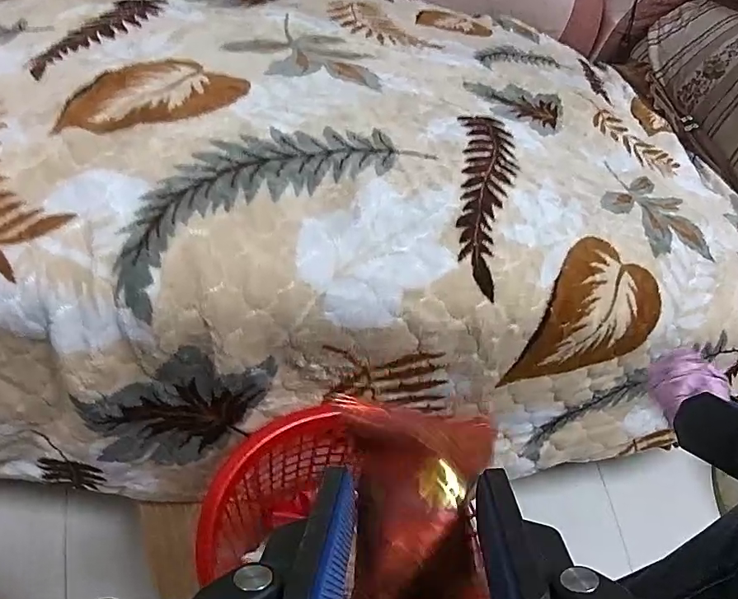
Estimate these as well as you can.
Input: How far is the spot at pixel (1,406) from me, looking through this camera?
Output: 0.272 m.
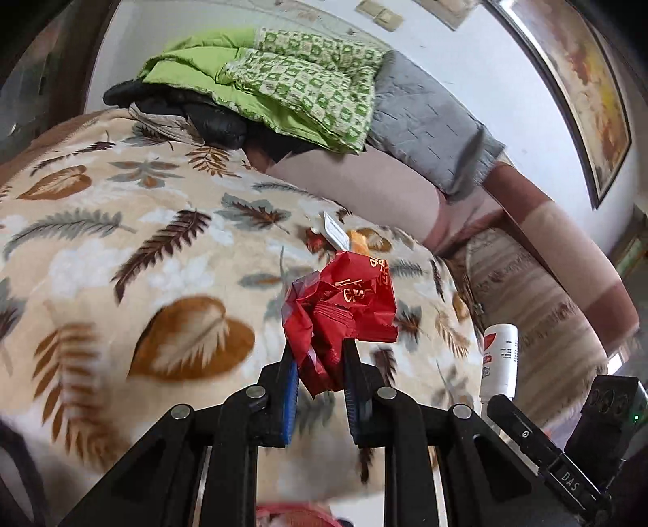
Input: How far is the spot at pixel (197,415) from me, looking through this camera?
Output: 0.067 m.
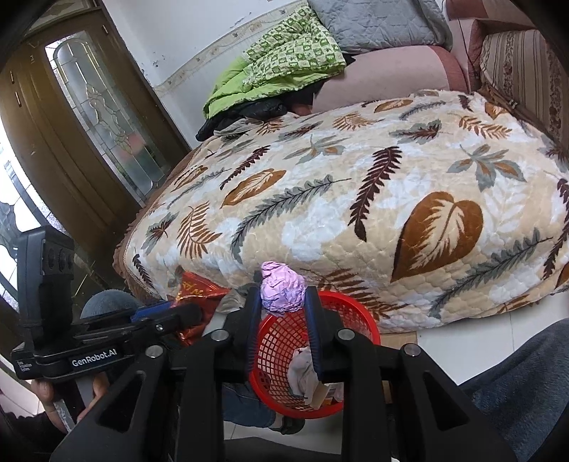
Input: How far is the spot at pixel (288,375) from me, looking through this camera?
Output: 0.338 m.
